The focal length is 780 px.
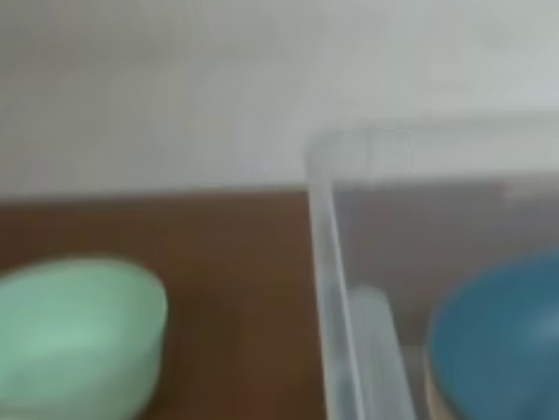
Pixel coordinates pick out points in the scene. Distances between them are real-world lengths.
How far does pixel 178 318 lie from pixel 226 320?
31mm

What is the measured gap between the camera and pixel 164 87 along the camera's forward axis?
2.068 feet

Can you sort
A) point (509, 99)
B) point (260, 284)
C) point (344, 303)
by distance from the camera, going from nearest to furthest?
1. point (344, 303)
2. point (260, 284)
3. point (509, 99)

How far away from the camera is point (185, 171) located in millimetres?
660

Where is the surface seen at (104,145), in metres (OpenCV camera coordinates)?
(-0.143, -0.055, 0.656)

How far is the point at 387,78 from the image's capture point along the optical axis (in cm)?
61.0

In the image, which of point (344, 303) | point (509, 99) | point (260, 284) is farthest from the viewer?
point (509, 99)

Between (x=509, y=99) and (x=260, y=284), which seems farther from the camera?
(x=509, y=99)

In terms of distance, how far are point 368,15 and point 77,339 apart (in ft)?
1.037

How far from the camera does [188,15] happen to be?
605mm

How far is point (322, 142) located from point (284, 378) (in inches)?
5.44

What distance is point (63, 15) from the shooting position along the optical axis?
2.013 feet

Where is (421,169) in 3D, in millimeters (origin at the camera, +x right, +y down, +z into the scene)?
(71, -21, 382)

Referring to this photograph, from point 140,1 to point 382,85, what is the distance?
0.199 metres

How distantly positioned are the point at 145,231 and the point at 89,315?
14.9 centimetres

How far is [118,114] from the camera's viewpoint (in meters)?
0.644

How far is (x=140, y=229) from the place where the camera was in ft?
2.000

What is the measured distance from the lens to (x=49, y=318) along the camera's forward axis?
18.16 inches

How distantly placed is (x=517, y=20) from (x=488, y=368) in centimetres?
33.3

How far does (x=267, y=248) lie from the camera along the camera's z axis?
0.561m

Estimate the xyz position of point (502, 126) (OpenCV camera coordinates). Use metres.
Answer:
(0.109, -0.041, 0.371)

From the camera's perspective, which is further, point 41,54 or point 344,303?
point 41,54
